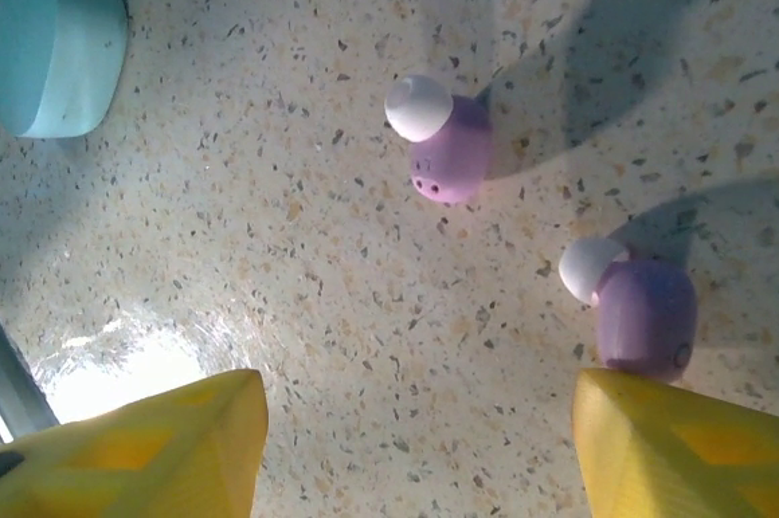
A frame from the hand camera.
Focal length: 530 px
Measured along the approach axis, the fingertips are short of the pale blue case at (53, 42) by 8.9 centimeters.
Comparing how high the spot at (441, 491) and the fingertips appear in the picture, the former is lower.
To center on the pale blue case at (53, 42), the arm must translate left.
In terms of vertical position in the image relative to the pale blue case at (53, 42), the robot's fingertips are further down.
